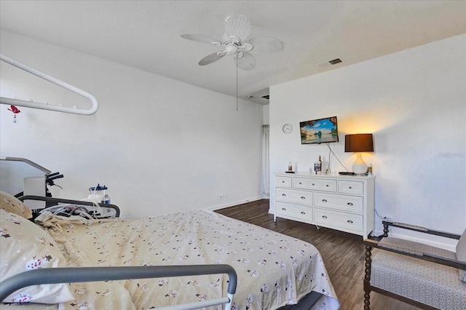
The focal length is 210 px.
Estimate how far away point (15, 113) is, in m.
2.647
